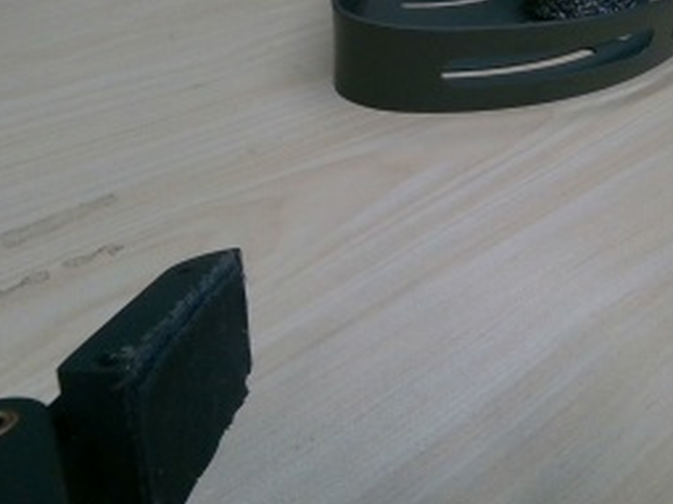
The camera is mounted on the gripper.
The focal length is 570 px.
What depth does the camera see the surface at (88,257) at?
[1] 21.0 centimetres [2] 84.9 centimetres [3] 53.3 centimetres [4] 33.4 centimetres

[1] 21.0 centimetres

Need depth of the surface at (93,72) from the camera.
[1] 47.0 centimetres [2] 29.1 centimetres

[2] 29.1 centimetres

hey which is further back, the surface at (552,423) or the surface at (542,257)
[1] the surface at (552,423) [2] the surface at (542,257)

[2] the surface at (542,257)

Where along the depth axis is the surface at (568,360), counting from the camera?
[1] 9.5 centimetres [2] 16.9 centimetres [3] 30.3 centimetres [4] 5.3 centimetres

[2] 16.9 centimetres

